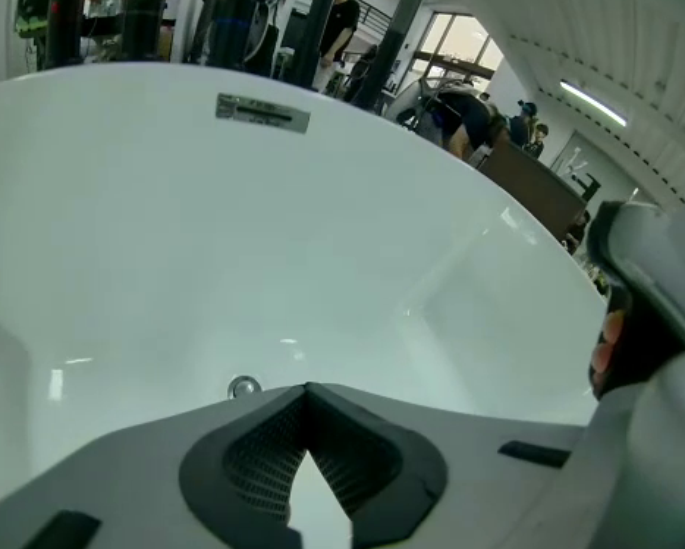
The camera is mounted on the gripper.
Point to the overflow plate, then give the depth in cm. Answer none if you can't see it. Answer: [264, 113], 21 centimeters
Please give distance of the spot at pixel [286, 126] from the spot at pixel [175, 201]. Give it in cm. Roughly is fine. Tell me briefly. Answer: Somewhere around 17 centimeters.
